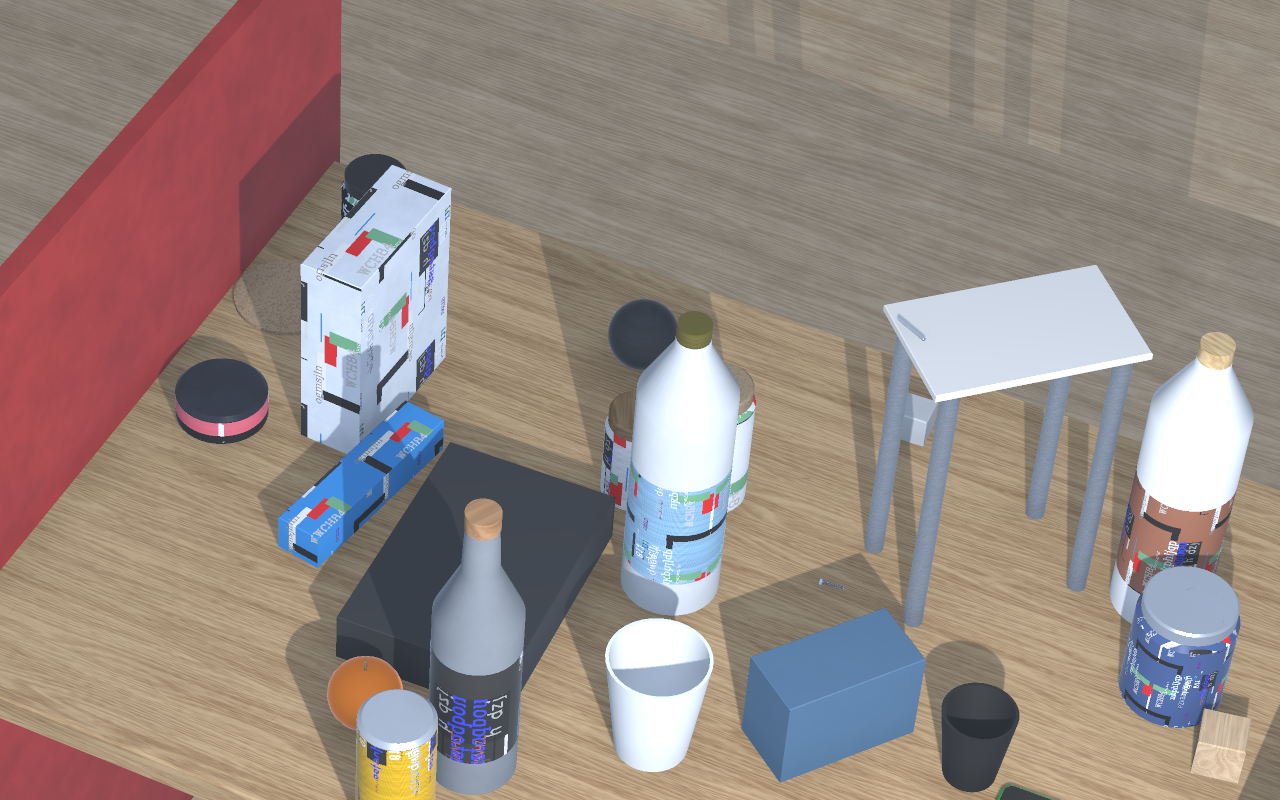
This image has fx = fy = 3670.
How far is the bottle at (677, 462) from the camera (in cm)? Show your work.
Actual span ≈ 8.5 cm
Edges: (631, 458), (731, 467)
Span in pixels = sqrt((731 - 631)^2 + (467 - 458)^2) = 100 px
Depth = focal length * actual span / span in pixels = 3670 * 8.5 / 100 = 311.9 cm
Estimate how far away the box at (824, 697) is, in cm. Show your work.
Actual span ≈ 16.8 cm
Edges: (742, 728), (925, 659)
Span in pixels = sqrt((925 - 742)^2 + (728 - 659)^2) = 196 px
Depth = focal length * actual span / span in pixels = 3670 * 16.8 / 196 = 314.6 cm
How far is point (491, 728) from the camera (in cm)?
302.2
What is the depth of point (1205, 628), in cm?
310.2
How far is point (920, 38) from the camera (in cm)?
490.0
